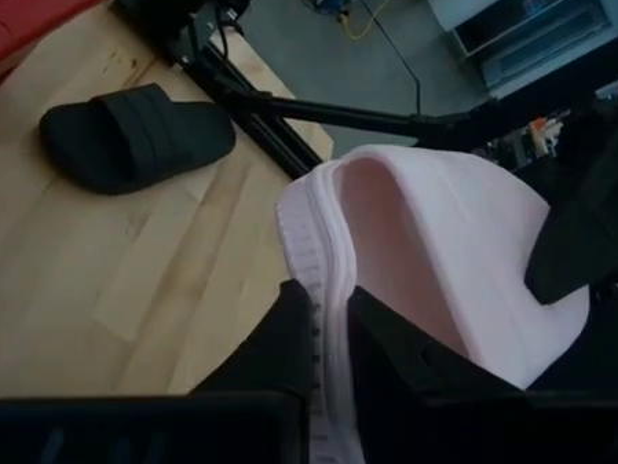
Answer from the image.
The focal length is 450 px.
Depth-wise, the point at column 542, row 97 or the point at column 251, row 168: which comes first?

the point at column 542, row 97

Tell me how far into the scene the point at column 299, row 135 sits, measured from the camera. In cm, please.

75 cm

How far is it from the point at column 251, row 168 over to the point at column 299, row 135? In cm, please.

14 cm

The point at column 461, row 255 and the point at column 214, row 47: how much farther off is the second one? In cm, please.

49 cm

Can you tell if the point at column 607, row 156 is closer to the camera than the point at column 365, row 346?

nope

